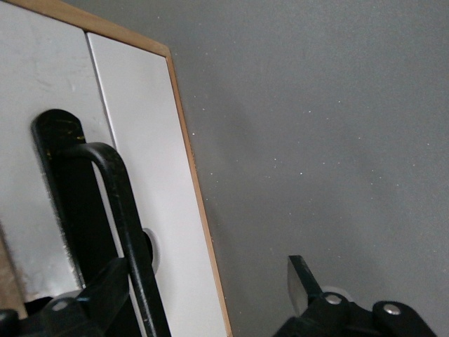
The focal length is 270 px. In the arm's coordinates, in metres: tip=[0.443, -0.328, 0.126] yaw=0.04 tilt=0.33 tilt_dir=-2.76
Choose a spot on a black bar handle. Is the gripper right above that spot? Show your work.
Black bar handle: pixel (116, 203)
Spot straight below the gripper: (256, 205)
Offset right in the image ≈ -0.037 m
Offset up in the image ≈ 0.052 m
Image right, in the arm's axes = (cos(yaw), sin(yaw)) = (cos(0.04), sin(0.04)) = (0.999, 0.040)
Image up, in the arm's axes = (-sin(yaw), cos(yaw)) = (-0.040, 0.999)
Move = offset right × image right + offset up × image up = -0.037 × (0.999, 0.040) + 0.052 × (-0.040, 0.999) = (-0.039, 0.050) m
Target = tip + move = (0.443, -0.328) + (-0.039, 0.050) = (0.404, -0.278) m
Distance to move = √((-0.039)² + 0.050²) = 0.063 m
Lined up (within 0.02 m)? 0.063 ≥ 0.02, so no
